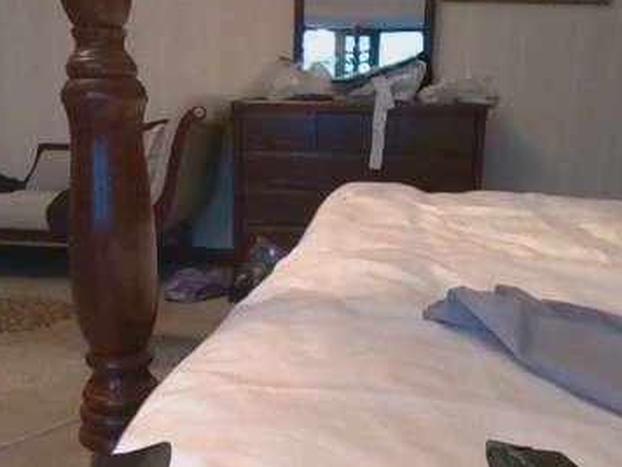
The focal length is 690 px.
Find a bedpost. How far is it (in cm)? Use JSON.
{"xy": [112, 252], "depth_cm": 74.7}
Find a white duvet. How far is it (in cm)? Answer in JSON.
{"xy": [327, 401], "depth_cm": 41.1}
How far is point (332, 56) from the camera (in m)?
3.515
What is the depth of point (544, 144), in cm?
352.2
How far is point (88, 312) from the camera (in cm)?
76.0
